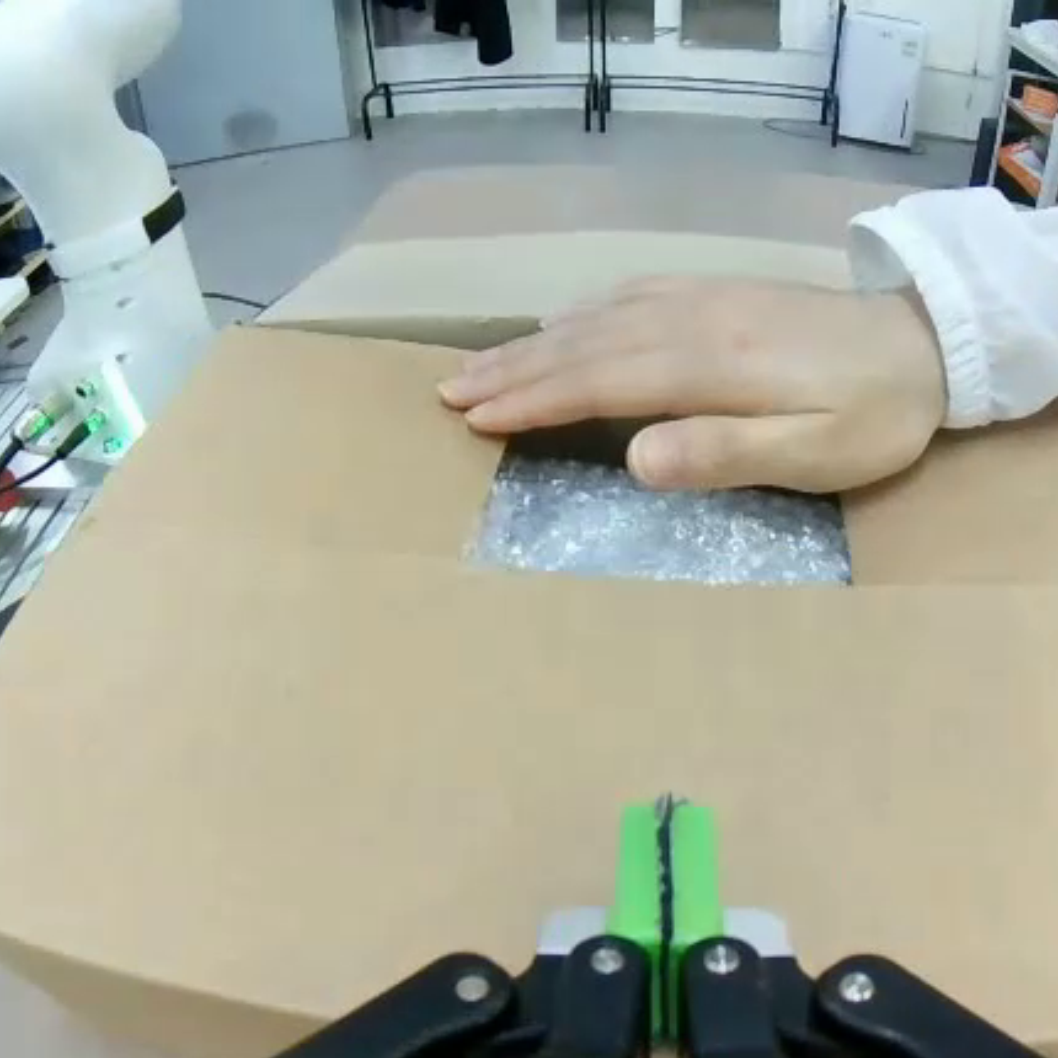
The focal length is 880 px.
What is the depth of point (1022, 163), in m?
2.49
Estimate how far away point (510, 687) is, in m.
0.19
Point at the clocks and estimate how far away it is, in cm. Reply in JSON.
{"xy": [665, 522], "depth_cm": 25.1}
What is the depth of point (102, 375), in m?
0.59
